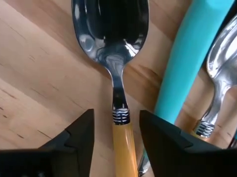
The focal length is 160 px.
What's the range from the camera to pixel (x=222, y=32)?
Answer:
about 9.2cm
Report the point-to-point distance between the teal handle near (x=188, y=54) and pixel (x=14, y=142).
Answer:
about 13.1cm
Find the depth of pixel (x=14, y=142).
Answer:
about 11.3cm
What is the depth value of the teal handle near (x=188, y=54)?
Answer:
about 8.6cm
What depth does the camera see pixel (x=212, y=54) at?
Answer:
about 9.7cm
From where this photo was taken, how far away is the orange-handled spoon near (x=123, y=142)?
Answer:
about 10.5cm
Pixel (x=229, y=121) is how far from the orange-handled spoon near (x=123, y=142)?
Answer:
about 7.9cm
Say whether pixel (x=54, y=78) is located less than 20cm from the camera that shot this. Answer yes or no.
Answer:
yes
